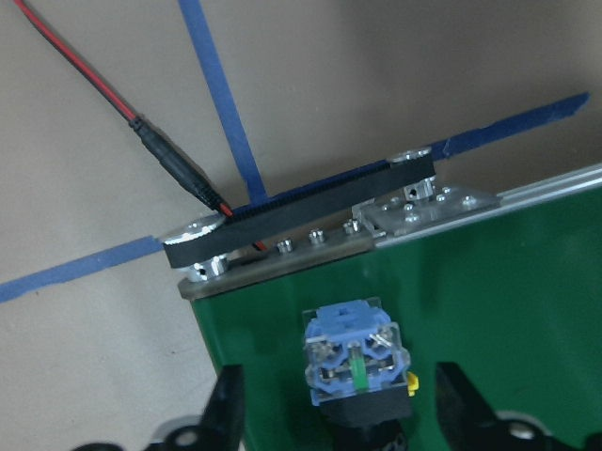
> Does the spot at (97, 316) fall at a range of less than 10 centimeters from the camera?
No.
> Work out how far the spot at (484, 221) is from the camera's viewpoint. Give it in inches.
Looks like 6.8 inches.
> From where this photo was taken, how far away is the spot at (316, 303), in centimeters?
About 17.7 centimeters.
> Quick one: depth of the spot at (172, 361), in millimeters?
Close to 258 millimeters.
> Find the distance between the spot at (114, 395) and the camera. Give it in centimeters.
Roughly 26.0 centimeters from the viewpoint.
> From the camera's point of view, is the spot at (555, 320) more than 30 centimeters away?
No.
